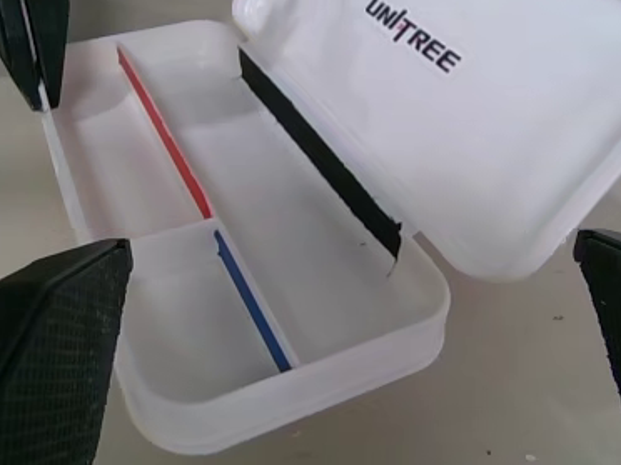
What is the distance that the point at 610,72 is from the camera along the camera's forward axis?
0.172m

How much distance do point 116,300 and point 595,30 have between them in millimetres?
148

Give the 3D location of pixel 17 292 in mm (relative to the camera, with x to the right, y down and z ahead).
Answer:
(-33, 7, 73)

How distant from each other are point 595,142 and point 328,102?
0.372 feet

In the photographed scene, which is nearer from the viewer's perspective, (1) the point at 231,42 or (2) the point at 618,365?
(2) the point at 618,365

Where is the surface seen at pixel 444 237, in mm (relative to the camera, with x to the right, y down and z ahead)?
(42, 1, 207)

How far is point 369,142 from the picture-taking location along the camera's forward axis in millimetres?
241

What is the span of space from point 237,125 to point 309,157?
0.124 ft

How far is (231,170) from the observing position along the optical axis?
0.263 m

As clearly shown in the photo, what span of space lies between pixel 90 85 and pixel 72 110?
0.67 inches

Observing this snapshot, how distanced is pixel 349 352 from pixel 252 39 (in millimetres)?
159

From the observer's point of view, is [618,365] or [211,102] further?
[211,102]

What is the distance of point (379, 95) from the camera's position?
238mm

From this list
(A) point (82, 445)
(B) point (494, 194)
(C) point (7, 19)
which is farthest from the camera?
(C) point (7, 19)

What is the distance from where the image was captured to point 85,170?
0.258 meters

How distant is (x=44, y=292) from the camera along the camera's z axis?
73 millimetres

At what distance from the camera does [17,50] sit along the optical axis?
24.9cm

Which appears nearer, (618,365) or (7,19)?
(618,365)

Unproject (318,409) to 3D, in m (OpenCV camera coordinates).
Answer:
(0.002, 0.052, 0.195)

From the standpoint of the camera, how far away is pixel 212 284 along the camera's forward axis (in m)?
0.226

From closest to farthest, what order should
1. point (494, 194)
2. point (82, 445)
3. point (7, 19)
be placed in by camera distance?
point (82, 445) < point (494, 194) < point (7, 19)

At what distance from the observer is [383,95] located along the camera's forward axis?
0.237 m
